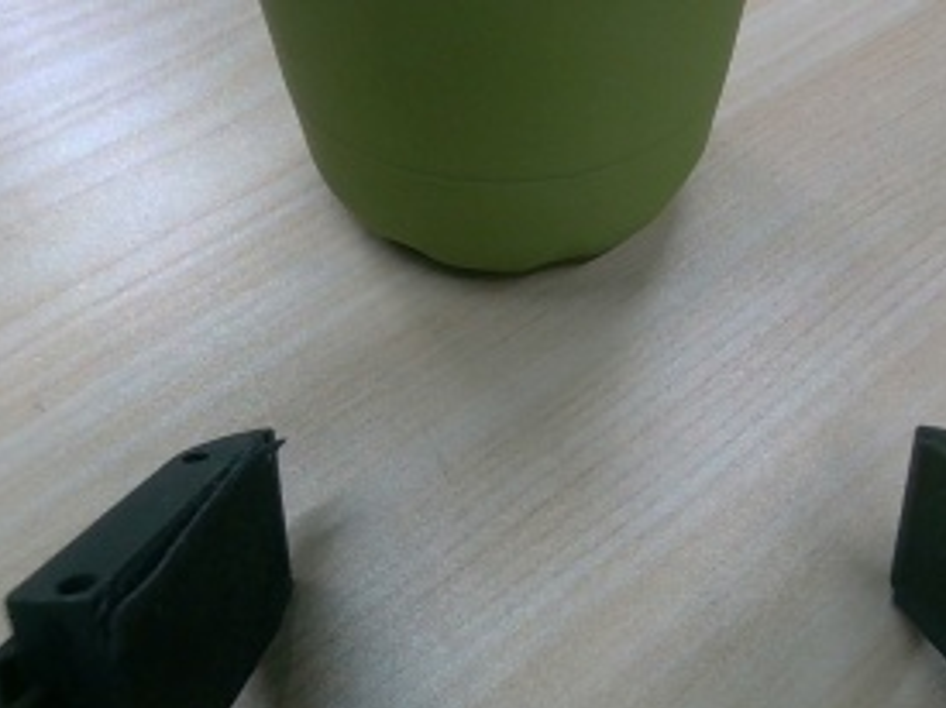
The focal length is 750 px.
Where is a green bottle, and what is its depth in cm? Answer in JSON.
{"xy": [503, 115], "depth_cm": 9.4}
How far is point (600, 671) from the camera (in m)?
0.097
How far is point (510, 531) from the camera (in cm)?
10.6
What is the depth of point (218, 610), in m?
0.071
